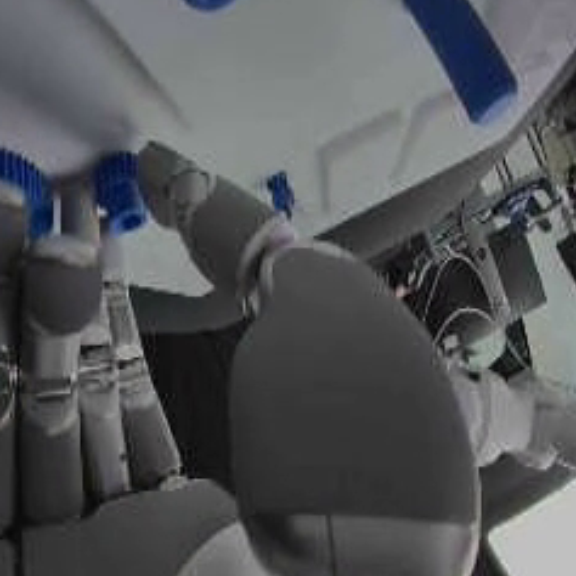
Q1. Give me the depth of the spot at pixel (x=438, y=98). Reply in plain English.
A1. Measured from the camera, the spot at pixel (x=438, y=98) is 7.0 inches away.

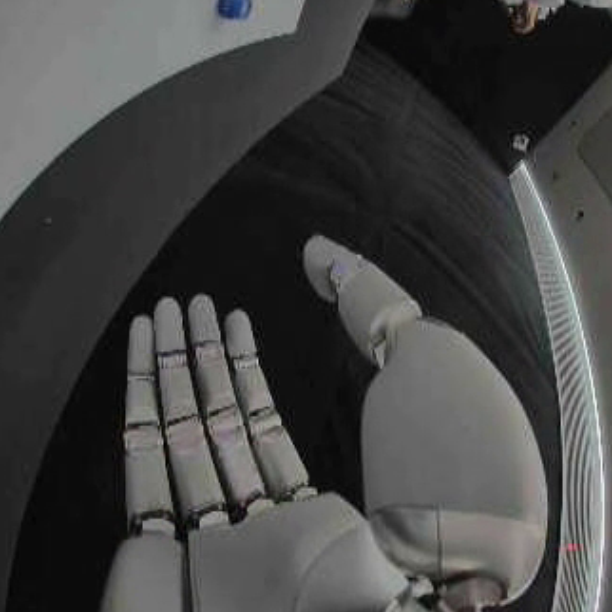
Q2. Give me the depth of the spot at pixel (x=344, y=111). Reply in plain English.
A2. Measured from the camera, the spot at pixel (x=344, y=111) is 44.5 inches away.

